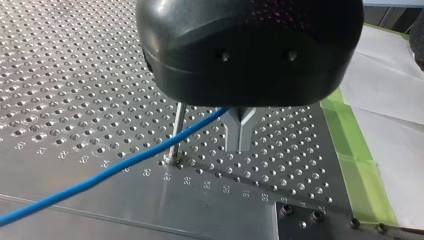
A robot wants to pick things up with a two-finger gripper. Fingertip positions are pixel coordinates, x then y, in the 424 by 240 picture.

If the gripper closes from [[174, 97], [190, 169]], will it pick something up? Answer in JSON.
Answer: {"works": false, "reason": "misses"}

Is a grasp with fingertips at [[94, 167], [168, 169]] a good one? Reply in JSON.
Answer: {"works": false, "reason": "finger_hits_object"}

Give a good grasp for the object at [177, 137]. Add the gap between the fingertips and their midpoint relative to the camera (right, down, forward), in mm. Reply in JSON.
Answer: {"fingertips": [[127, 128], [229, 129]], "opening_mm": 89, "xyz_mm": [-29, 0, 260]}

